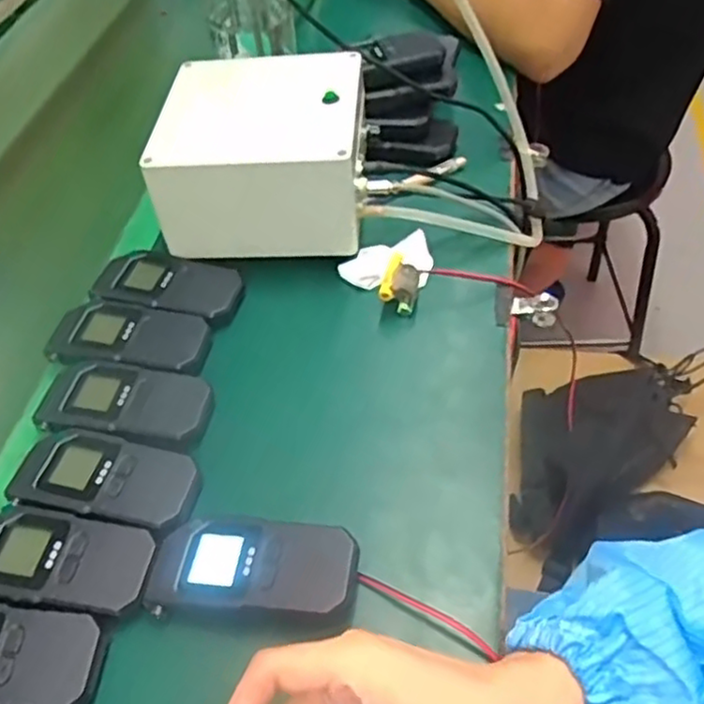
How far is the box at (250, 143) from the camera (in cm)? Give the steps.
Edge pixels: (139, 160), (360, 160)
Actual size: about 18.6 cm
Apparent size = 360 - 139 = 221 px
Focal length: about 680 px
Distance = focal length * actual size / apparent size = 680 * 18.6 / 221 = 57.2 cm
